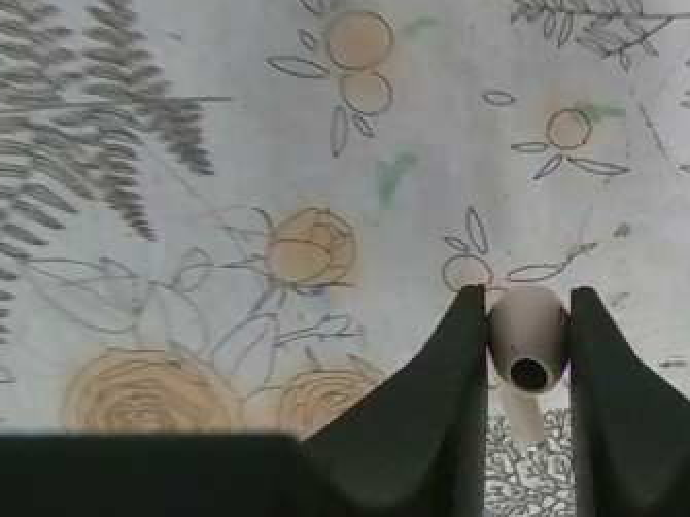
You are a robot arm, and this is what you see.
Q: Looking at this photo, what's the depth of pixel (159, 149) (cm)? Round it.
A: The camera sees pixel (159, 149) at a depth of 19 cm.
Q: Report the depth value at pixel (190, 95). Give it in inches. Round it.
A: The z-distance from the camera to pixel (190, 95) is 7 in.
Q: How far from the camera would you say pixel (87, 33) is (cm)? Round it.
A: Pixel (87, 33) has a depth from the camera of 18 cm.
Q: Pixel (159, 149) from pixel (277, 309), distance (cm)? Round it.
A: Pixel (159, 149) and pixel (277, 309) sit about 4 cm from each other.
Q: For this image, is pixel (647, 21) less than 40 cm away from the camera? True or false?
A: True
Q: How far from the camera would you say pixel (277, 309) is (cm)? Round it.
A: Measured from the camera, pixel (277, 309) is 19 cm away.
